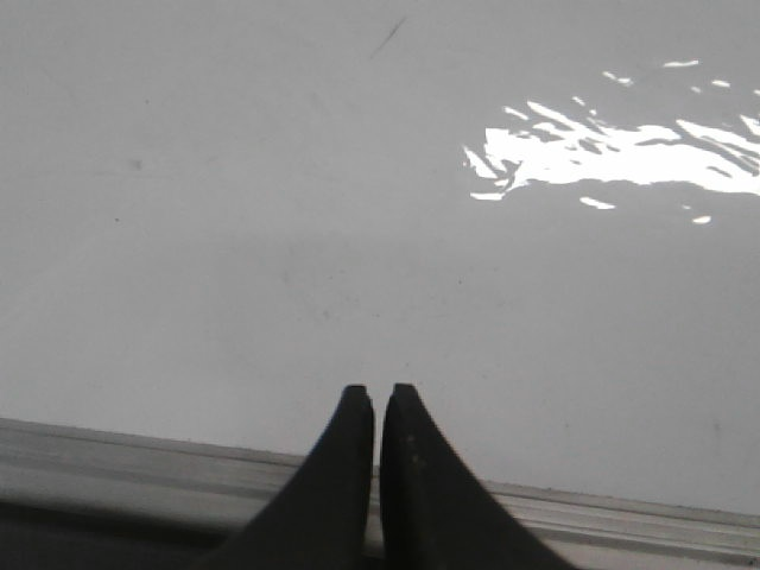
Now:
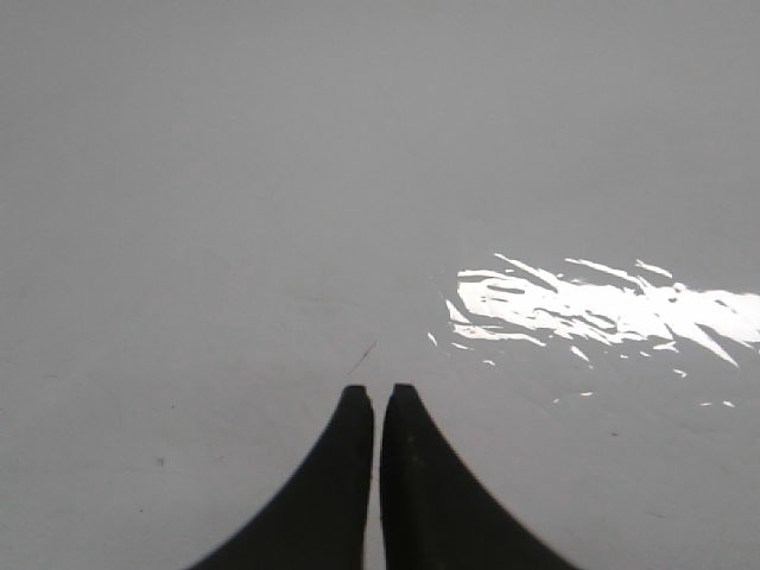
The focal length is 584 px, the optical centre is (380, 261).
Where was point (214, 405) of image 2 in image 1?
[203, 109]
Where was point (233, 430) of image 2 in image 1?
[229, 136]
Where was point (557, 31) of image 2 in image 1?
out of view
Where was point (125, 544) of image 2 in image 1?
[108, 264]
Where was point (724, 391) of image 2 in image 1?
out of view
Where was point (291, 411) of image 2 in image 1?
[300, 113]
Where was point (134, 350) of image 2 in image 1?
[99, 48]
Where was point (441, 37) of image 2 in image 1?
out of view
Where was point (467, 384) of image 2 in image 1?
[527, 70]
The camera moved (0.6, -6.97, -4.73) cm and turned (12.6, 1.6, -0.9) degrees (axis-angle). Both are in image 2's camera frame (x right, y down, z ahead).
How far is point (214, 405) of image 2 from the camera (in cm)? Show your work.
Same point in image 1: (203, 109)
Lens distortion: small
Without the rotation = (203, 109) rotated by (-12.6, -1.6, 0.9) degrees = (192, 237)
Disparity in y = 237 - 405 = -168 px
Pixels from centre = 237 - 261 = -24 px
Depth = (focal length × move down - pixels from centre × move ahead) / disparity = (584 × (-6.97) - (-24) × (-4.73)) / (-168) = (-4070.48 - 113.52) / (-168) = -4184 / (-168) = 24.9 cm
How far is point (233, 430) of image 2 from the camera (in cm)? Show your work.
Same point in image 1: (229, 136)
Lens distortion: small
Without the rotation = (229, 136) rotated by (-12.6, -1.6, 0.9) degrees = (216, 263)
Disparity in y = 263 - 430 = -167 px
Pixels from centre = 263 - 261 = 2 px
Depth = (focal length × move down - pixels from centre × move ahead) / disparity = (584 × (-6.97) - 2 × (-4.73)) / (-167) = (-4070.48 - (-9.46)) / (-167) = -4061.02 / (-167) = 24.3 cm
